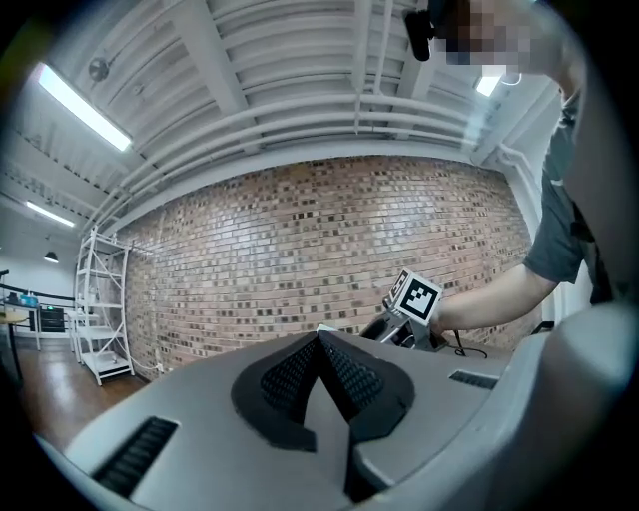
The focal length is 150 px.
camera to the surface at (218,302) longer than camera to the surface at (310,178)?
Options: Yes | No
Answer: No
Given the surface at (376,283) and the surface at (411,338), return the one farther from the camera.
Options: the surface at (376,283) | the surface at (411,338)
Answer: the surface at (376,283)
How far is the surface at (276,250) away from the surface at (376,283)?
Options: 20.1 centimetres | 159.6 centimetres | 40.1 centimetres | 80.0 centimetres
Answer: 80.0 centimetres
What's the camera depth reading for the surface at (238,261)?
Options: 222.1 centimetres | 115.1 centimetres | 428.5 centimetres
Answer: 115.1 centimetres
